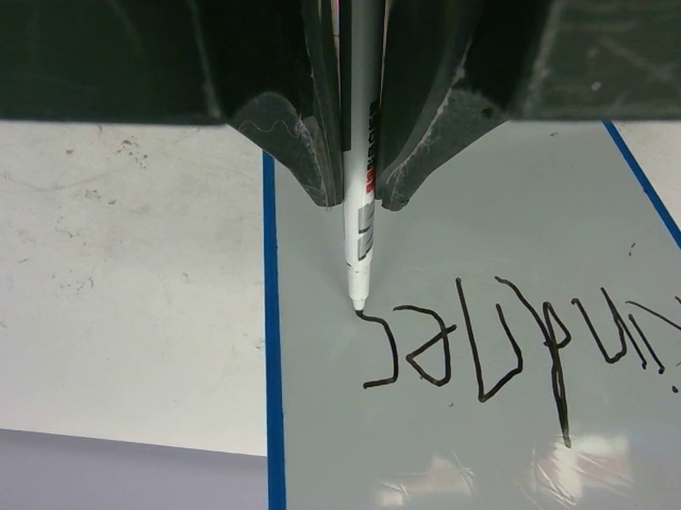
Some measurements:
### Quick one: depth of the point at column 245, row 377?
19.7 inches

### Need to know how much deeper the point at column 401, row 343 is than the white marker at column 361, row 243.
1.2 inches

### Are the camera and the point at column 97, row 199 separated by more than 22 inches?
No

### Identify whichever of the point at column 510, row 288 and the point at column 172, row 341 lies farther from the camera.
The point at column 172, row 341

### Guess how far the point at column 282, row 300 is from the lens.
7.5 inches

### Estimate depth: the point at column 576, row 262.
8.5 inches

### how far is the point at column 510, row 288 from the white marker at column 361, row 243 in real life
3.4 inches

